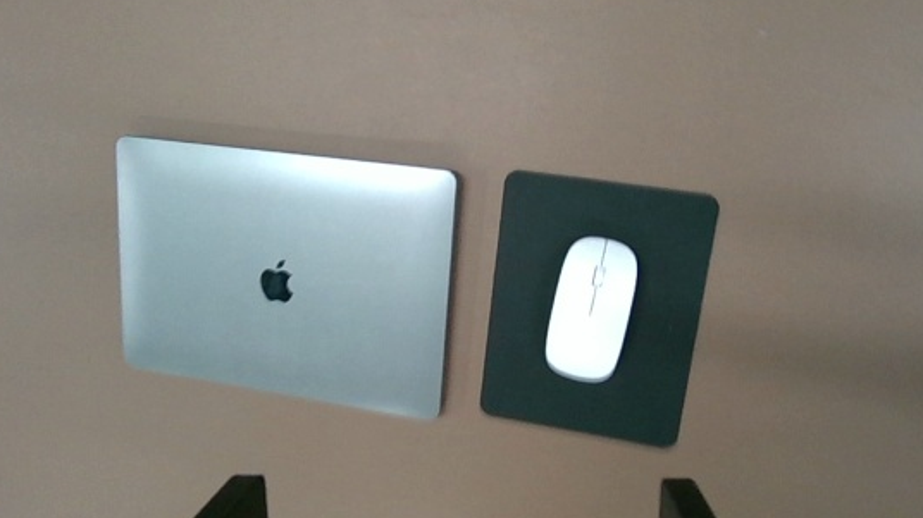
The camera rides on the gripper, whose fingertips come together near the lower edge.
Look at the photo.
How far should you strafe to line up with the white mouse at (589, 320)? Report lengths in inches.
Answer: right: 3
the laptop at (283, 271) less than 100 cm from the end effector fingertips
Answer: Yep.
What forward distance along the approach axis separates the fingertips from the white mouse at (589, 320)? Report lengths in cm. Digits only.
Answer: 35
